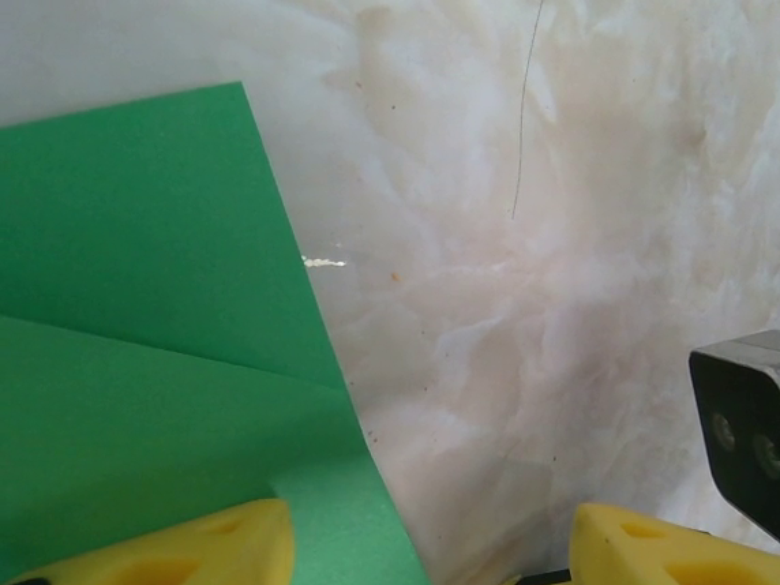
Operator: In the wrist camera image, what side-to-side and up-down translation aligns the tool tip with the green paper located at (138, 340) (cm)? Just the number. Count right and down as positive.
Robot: (-4.0, -4.0)
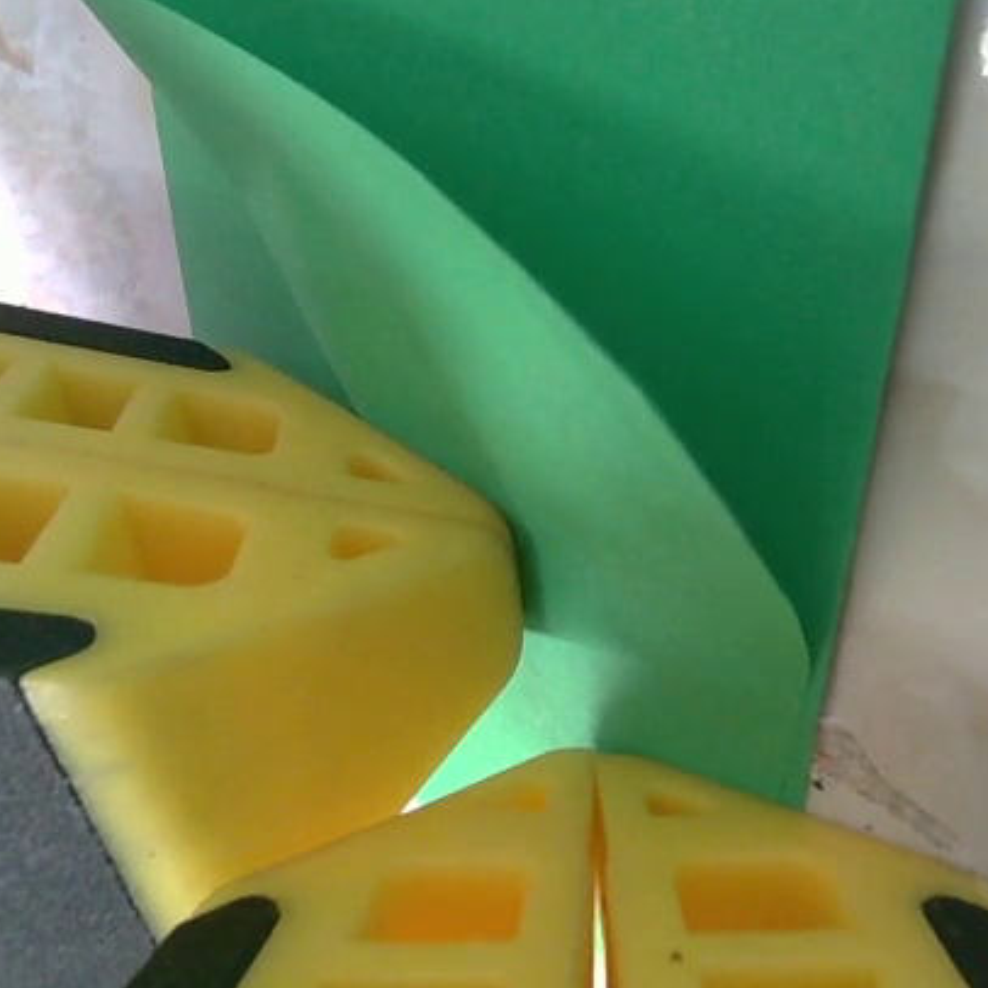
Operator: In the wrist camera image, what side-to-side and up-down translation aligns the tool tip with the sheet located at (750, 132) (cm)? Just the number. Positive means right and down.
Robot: (0.8, -6.4)
